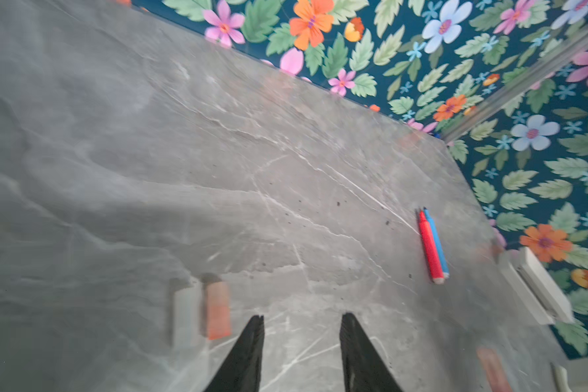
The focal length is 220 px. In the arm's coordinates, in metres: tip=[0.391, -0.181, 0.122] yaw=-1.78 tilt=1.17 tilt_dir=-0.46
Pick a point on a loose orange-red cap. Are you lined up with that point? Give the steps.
Loose orange-red cap: pixel (216, 310)
Where the gripper would land if lowered vertically: (230, 350)
Error right in the picture ≈ -0.018 m
Error up in the picture ≈ 0.022 m
Picture right, in the arm's axes = (cos(yaw), sin(yaw)) = (cos(-1.78), sin(-1.78)) = (-0.208, -0.978)
Picture up, in the arm's axes = (-sin(yaw), cos(yaw)) = (0.978, -0.208)
Move = error right * picture right + error up * picture up = -0.018 * (-0.208, -0.978) + 0.022 * (0.978, -0.208) = (0.025, 0.013) m
Target = tip + move = (0.391, -0.181) + (0.025, 0.013) = (0.416, -0.168) m
Length of the move = sqrt(0.025^2 + 0.013^2) = 0.028 m
Lined up (within 0.02 m)? 0.028 >= 0.02, so no
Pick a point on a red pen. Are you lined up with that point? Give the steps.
Red pen: pixel (428, 247)
Where the gripper would land if lowered vertically: (230, 350)
Error right in the picture ≈ 0.295 m
Error up in the picture ≈ 0.140 m
Picture right, in the arm's axes = (cos(yaw), sin(yaw)) = (cos(-1.78), sin(-1.78)) = (-0.208, -0.978)
Picture up, in the arm's axes = (-sin(yaw), cos(yaw)) = (0.978, -0.208)
Move = error right * picture right + error up * picture up = 0.295 * (-0.208, -0.978) + 0.140 * (0.978, -0.208) = (0.076, -0.318) m
Target = tip + move = (0.391, -0.181) + (0.076, -0.318) = (0.467, -0.499) m
Length of the move = sqrt(0.076^2 + (-0.318)^2) = 0.327 m
Lined up (within 0.02 m)? 0.327 >= 0.02, so no
